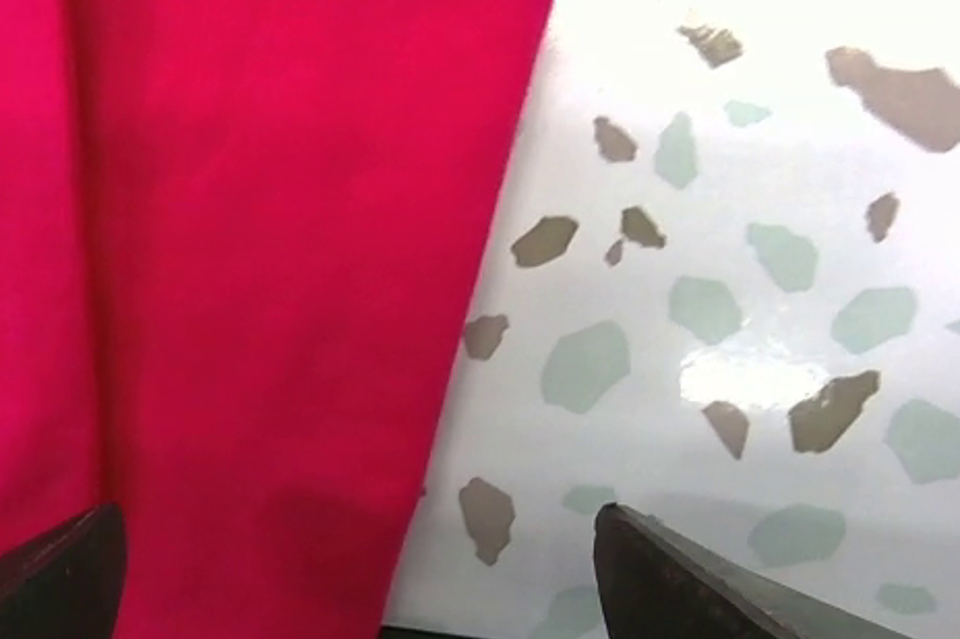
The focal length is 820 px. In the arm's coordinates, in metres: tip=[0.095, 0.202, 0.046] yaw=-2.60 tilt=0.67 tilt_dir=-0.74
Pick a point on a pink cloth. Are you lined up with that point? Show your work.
Pink cloth: pixel (85, 211)
Going straight down, the gripper lands at: (391, 478)
Error right in the image ≈ -0.065 m
Error up in the image ≈ 0.057 m
Image right, in the arm's axes = (cos(yaw), sin(yaw)) = (cos(-2.60), sin(-2.60)) = (-0.857, -0.516)
Image up, in the arm's axes = (-sin(yaw), cos(yaw)) = (0.516, -0.857)
Move = error right * image right + error up * image up = -0.065 * (-0.857, -0.516) + 0.057 * (0.516, -0.857) = (0.085, -0.015) m
Target = tip + move = (0.095, 0.202) + (0.085, -0.015) = (0.180, 0.187) m
Length of the move = sqrt(0.085^2 + (-0.015)^2) = 0.086 m
Lined up (within 0.02 m)? 0.086 >= 0.02, so no
